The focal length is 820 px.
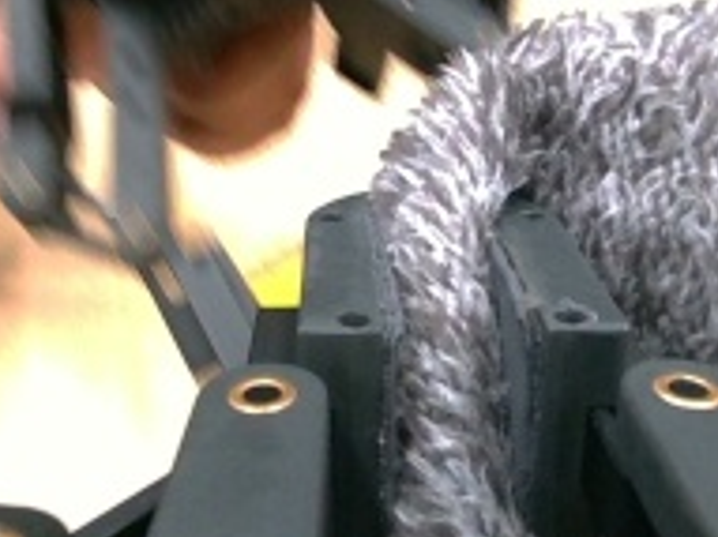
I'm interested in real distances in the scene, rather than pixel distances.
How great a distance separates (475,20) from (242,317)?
0.08m

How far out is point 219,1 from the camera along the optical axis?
168 mm

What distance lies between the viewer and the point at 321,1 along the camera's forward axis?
18.3 centimetres

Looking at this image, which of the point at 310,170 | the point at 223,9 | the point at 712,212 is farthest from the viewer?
the point at 310,170

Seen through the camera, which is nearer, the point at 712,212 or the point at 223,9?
the point at 712,212

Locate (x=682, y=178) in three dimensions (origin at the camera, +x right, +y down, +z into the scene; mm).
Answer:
(34, -10, 85)

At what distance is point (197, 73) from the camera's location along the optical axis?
19.7cm

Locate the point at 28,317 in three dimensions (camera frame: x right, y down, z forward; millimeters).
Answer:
(-124, 18, 309)

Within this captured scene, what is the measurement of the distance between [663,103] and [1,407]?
25.4cm

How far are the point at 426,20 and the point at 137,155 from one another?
6.5 cm

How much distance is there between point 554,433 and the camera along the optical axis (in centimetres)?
7.5

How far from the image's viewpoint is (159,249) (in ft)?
0.48

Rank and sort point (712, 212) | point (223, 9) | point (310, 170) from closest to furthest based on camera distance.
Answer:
point (712, 212) < point (223, 9) < point (310, 170)

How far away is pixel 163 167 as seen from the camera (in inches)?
5.93

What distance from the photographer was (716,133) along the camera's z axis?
83 mm

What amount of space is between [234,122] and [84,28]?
0.147 feet

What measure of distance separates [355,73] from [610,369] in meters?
0.15

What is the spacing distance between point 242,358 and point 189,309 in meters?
0.01

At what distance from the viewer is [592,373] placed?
0.07 m

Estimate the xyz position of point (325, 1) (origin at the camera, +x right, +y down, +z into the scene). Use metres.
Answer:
(-0.008, -0.061, 0.181)

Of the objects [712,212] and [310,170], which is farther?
[310,170]

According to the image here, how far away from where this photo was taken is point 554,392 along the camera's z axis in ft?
0.24
